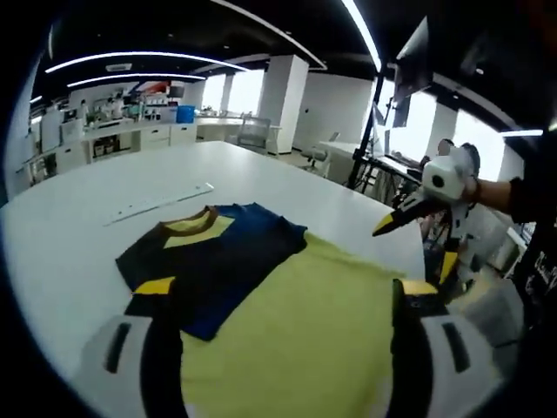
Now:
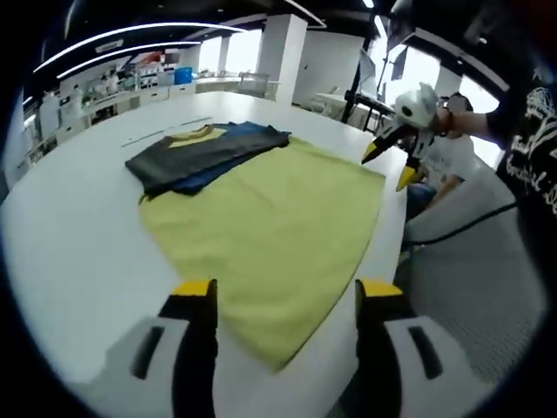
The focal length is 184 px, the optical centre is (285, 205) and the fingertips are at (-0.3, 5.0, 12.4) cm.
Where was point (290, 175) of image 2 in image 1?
[311, 304]
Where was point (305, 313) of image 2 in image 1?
out of view
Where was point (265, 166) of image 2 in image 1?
[283, 288]
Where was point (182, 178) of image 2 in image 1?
[190, 312]
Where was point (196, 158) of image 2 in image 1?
[200, 275]
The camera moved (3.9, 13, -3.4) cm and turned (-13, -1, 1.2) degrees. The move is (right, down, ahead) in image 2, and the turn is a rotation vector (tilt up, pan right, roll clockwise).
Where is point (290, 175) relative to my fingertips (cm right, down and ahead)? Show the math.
Match in image 1: (311, 304)
Lens distortion: too large to triangulate
Estimated depth ≈ 29.0 cm
Right of the camera = (x − centre x) × depth / focal length = (290 − 285) × 29.0 / 184 = 0.8 cm
Down from the camera = (y − centre y) × depth / focal length = (175 − 205) × 29.0 / 184 = -4.7 cm
From the fingertips = (right, down, depth) − fingertips = (0.8, -4.7, 29.0) − (-0.3, 5.0, 12.4) = (1.1, -9.7, 16.6) cm
Between the fingers? no
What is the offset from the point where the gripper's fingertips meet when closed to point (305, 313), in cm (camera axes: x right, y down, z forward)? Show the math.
Match in image 1: out of view, so can't triangulate
Estimated depth ≈ 13.2 cm
Right of the camera ≈ 1.6 cm
Down from the camera ≈ 8.8 cm
From the fingertips = (right, down, depth) − fingertips = (1.6, 8.8, 13.2) − (-0.3, 5.0, 12.4) = (1.9, 3.8, 0.8) cm
Between the fingers? no
